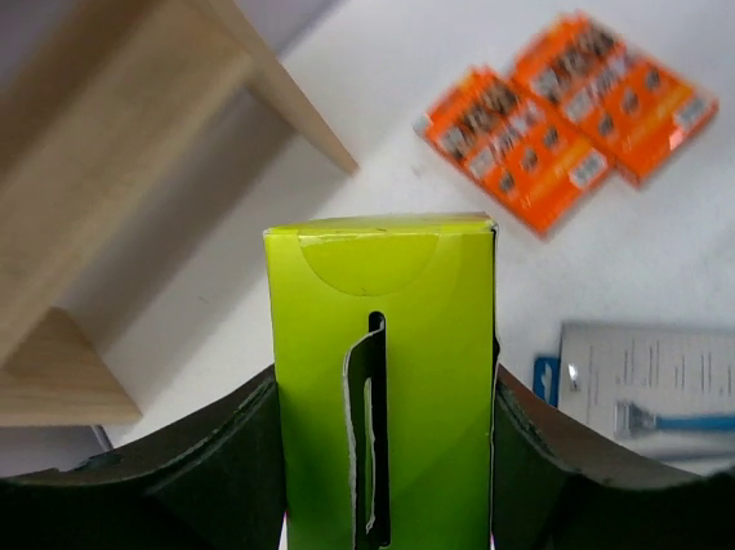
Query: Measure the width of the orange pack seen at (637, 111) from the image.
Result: Around 96mm.
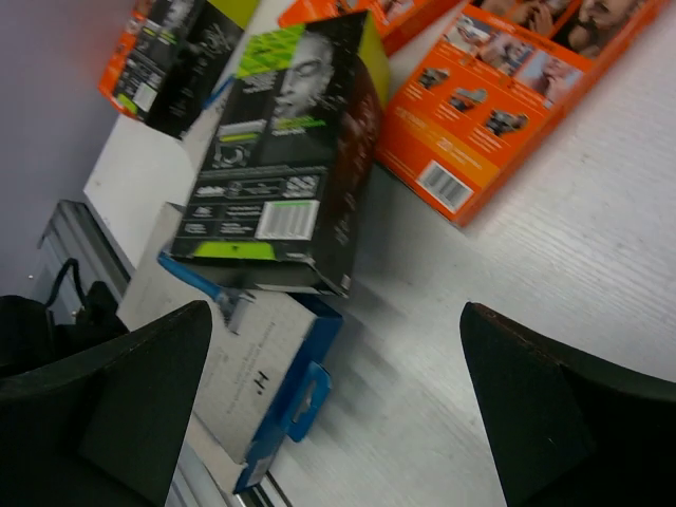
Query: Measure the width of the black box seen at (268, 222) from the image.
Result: Around 104mm.
